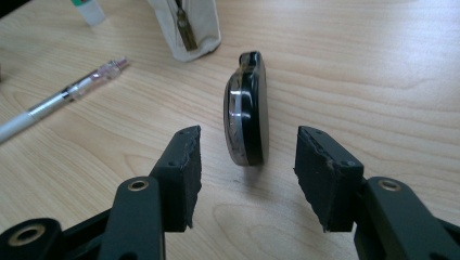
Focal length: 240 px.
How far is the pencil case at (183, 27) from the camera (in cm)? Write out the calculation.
Physical size ≈ 4.5 cm
Opposite edges: (163, 31), (218, 22)
Size in pixels = √((218 - 163)² + (31 - 22)²) = 56 px
Depth = focal length × physical size / size in pixels = 240 × 4.5 / 56 = 19.3 cm
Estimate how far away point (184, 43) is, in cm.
19.3
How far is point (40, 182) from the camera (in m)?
0.166
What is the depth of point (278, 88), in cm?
16.6
